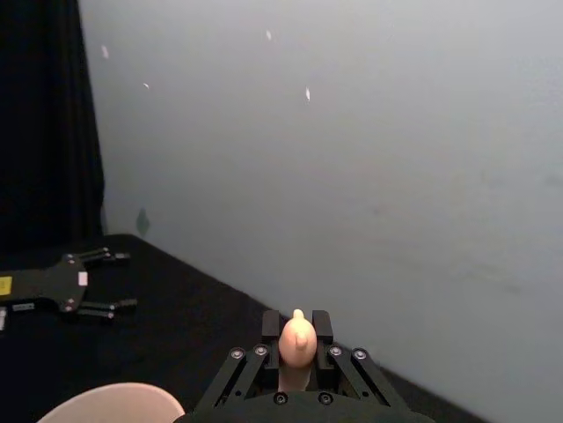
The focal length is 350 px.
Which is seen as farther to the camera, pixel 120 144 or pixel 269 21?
pixel 120 144

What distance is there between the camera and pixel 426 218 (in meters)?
0.41

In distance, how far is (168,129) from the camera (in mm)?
716

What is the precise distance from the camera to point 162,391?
32.3cm

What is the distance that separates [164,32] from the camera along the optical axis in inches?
26.26

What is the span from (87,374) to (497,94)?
0.57 m

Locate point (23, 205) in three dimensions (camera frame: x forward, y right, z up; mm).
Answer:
(876, -654, 15)

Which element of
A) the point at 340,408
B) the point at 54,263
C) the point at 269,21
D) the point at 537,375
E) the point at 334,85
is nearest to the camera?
the point at 340,408

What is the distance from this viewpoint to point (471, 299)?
1.302ft

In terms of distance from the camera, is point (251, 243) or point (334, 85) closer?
point (334, 85)

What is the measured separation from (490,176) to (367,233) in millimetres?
162

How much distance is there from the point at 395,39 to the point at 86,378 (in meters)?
0.55

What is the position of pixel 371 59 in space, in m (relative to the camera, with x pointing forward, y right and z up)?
(0.420, 0.112, 0.185)

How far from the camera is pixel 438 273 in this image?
416 mm

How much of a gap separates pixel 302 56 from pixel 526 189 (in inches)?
12.63

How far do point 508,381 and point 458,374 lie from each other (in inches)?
2.04

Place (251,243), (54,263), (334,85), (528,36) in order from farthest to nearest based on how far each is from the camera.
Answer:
(54,263) > (251,243) > (334,85) > (528,36)

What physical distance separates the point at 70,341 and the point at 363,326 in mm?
420

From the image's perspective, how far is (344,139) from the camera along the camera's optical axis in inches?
18.26

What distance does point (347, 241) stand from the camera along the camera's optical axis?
1.607ft

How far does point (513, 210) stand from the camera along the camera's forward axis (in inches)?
13.94

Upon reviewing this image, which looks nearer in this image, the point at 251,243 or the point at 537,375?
the point at 537,375

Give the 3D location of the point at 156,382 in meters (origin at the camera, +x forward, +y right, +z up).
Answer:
(0.426, -0.153, -0.212)
